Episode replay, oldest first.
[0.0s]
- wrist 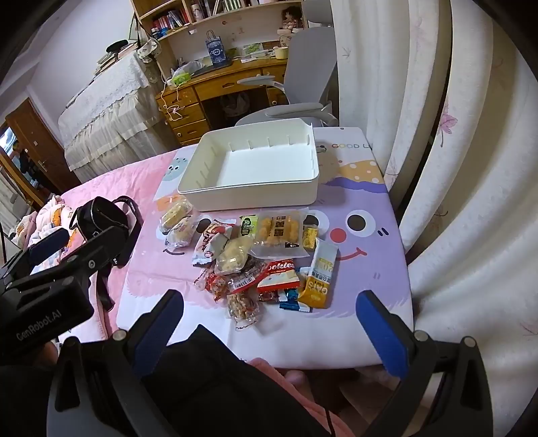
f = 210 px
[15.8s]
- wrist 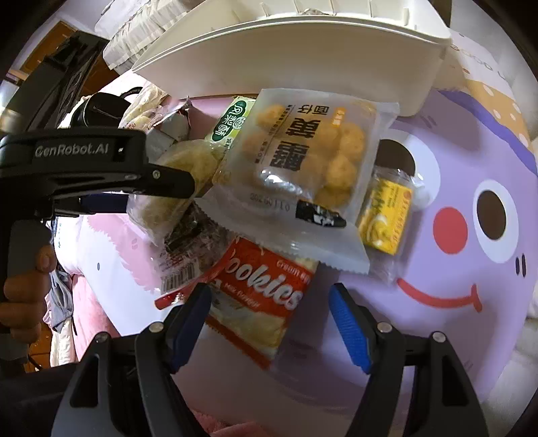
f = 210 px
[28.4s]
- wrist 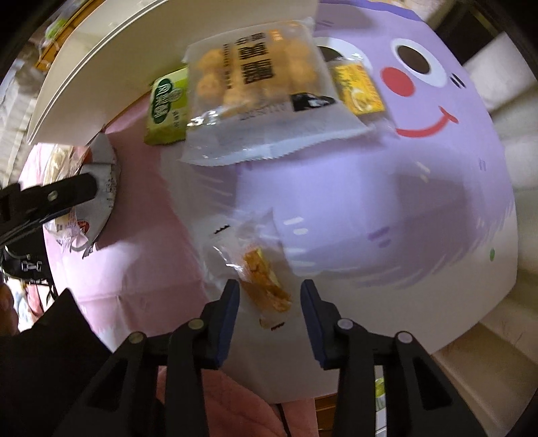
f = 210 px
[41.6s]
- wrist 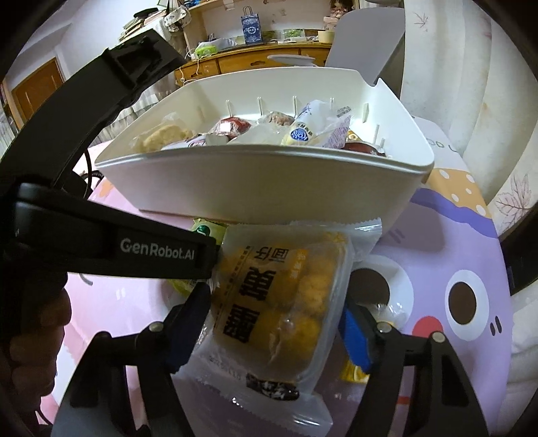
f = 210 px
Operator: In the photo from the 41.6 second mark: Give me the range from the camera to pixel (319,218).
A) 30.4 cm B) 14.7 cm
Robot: B) 14.7 cm
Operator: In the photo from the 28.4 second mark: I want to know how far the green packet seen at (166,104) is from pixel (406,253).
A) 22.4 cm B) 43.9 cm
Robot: A) 22.4 cm
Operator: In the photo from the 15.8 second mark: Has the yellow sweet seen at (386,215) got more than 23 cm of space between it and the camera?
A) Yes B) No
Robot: B) No
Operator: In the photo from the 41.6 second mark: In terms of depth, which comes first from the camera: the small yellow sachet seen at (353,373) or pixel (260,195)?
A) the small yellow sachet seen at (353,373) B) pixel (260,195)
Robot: A) the small yellow sachet seen at (353,373)
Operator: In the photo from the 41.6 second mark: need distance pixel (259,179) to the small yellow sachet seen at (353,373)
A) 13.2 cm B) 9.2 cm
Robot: A) 13.2 cm
